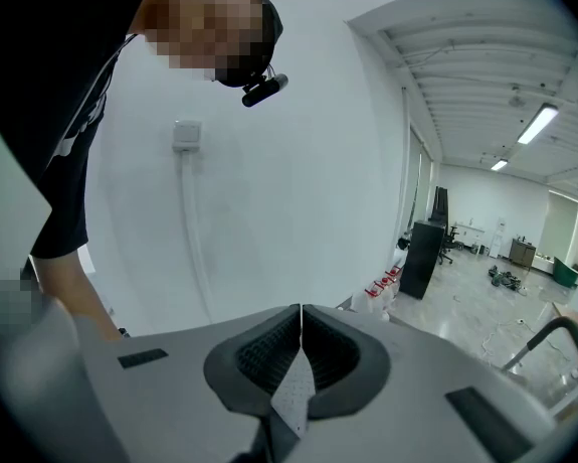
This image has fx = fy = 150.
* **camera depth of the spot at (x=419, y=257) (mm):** 1581
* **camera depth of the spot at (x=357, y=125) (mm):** 789
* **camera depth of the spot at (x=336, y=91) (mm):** 632
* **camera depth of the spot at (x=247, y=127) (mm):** 481
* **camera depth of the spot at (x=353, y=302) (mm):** 1287
